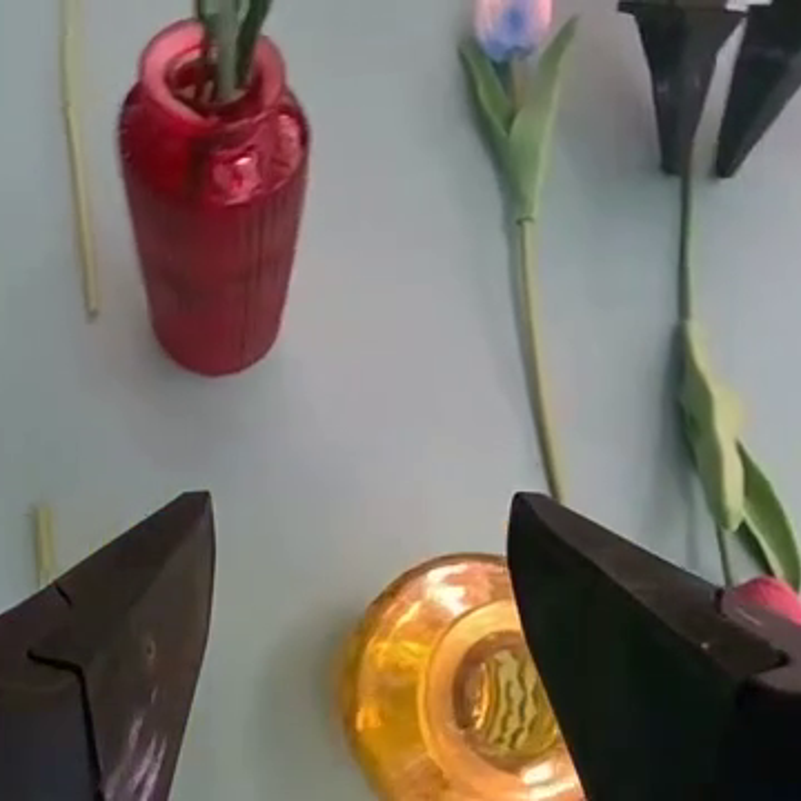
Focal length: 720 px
Q1. If the image is revealed gradually from the bottom up, which of the broad leaf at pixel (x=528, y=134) or the yellow vase at pixel (x=450, y=719) appears last?
A1. The broad leaf

Q2. If the arm picks up the red vase at pixel (x=212, y=156) and sets it down on the broad leaf, is its sideways motion in the image rightward?
A2. Yes

Q3. Pushed sideways the short way to the frame's border, which border does the broad leaf hit, right or left?
A3. Right

Q4. In a swap of the yellow vase at pixel (x=450, y=719) and the red vase at pixel (x=212, y=156), is the yellow vase at pixel (x=450, y=719)'s trip across the image toward the left or right?
A4. Left

Q5. With a depth crop keeping only points farther than some threshold, which of the broad leaf or the yellow vase at pixel (x=450, y=719) could be kept while the other is removed?
A5. The broad leaf

